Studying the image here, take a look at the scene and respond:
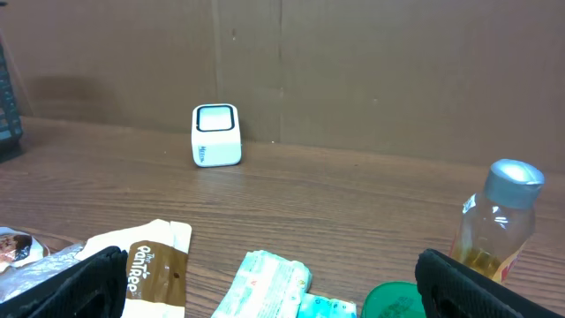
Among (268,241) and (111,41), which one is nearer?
(268,241)

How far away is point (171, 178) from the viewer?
0.50m

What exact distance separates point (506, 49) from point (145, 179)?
0.65 meters

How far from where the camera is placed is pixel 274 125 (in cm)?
63.8

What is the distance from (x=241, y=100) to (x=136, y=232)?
0.38 metres

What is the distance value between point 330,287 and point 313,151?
0.35 m

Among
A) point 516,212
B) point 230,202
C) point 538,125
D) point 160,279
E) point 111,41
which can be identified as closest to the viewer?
point 516,212

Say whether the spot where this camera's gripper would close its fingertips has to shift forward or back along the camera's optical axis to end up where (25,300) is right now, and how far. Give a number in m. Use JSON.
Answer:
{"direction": "back", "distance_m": 0.034}

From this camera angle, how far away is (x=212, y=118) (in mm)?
561

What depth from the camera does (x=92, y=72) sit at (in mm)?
715

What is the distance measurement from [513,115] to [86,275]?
2.107 feet

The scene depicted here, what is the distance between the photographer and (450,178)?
1.671 feet

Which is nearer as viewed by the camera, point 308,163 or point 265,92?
point 308,163

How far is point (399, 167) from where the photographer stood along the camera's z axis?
1.791ft

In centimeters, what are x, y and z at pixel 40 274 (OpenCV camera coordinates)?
(-22.8, 11.1, 27.0)

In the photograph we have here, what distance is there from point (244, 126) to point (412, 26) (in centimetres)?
38.7

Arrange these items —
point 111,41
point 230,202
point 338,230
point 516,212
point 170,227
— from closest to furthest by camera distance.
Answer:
point 516,212 < point 170,227 < point 338,230 < point 230,202 < point 111,41

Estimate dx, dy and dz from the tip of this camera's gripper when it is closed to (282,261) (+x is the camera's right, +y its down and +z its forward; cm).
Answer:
(0.2, 7.2, 19.8)

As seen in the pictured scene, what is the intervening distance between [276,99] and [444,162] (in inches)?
14.24

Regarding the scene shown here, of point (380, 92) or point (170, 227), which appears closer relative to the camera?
point (170, 227)

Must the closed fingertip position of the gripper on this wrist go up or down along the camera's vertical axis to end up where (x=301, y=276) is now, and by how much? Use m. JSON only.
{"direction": "down", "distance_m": 0.082}

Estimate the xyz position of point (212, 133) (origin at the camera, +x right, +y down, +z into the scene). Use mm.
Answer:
(-125, -44, 529)

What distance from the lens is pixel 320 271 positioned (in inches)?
12.59

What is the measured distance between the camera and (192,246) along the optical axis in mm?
353

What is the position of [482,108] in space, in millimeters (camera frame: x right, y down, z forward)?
(366, -90, 512)

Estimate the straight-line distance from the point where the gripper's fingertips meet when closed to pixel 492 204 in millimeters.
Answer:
195

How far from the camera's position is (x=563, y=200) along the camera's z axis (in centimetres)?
45.1
